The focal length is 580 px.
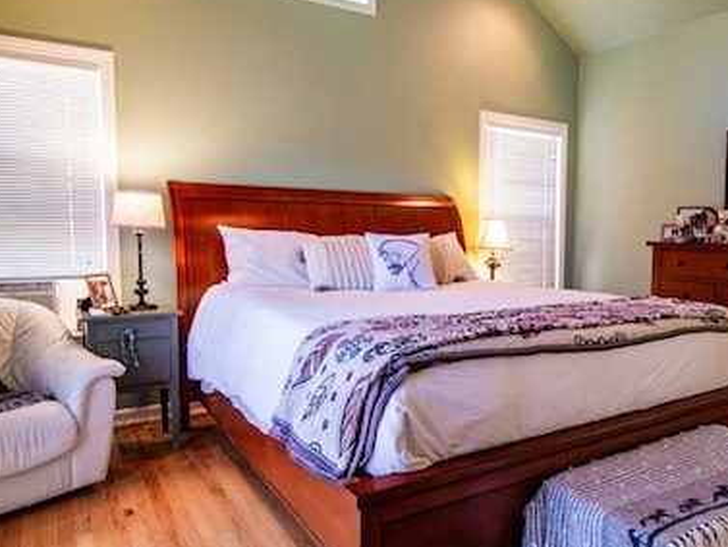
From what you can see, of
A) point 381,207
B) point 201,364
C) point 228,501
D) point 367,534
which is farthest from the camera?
point 381,207

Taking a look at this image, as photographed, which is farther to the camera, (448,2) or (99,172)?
(448,2)

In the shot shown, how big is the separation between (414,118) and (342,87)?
2.00ft

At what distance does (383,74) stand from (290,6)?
0.76 meters

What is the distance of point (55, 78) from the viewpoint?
134 inches

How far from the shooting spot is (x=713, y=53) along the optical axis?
13.5ft

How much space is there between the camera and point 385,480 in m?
1.45

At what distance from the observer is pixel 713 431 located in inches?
77.6

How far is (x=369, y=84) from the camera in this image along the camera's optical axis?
4.24 meters

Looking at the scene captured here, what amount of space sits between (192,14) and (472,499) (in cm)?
329

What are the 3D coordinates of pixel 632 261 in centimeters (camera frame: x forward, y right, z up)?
(477, 228, 10)

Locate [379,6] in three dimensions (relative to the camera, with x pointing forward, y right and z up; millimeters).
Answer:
(4245, 128, 1895)

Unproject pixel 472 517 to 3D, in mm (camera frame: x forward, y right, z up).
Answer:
(1579, 303, -676)

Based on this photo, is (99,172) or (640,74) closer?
(99,172)

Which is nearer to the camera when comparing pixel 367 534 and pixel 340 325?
pixel 367 534

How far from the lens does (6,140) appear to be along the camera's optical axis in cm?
331

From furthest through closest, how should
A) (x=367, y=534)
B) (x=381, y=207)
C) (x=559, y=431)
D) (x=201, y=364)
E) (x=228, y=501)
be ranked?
(x=381, y=207) > (x=201, y=364) > (x=228, y=501) > (x=559, y=431) > (x=367, y=534)

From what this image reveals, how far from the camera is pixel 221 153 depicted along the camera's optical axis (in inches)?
149

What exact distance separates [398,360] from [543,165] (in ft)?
13.4

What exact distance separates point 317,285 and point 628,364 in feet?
6.08

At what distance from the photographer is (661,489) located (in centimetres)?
156

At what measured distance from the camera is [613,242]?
495 cm

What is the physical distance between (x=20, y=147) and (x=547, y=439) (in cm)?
312
